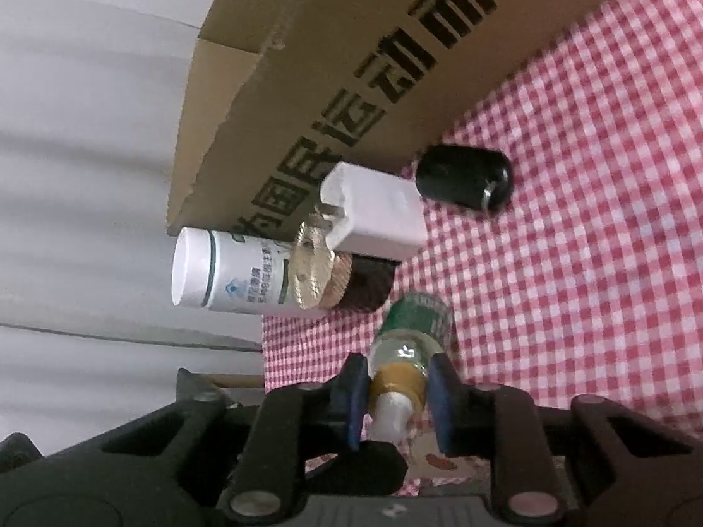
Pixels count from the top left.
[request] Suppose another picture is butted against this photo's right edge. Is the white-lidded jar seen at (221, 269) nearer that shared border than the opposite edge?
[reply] No
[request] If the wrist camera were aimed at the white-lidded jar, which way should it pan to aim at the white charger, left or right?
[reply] Right
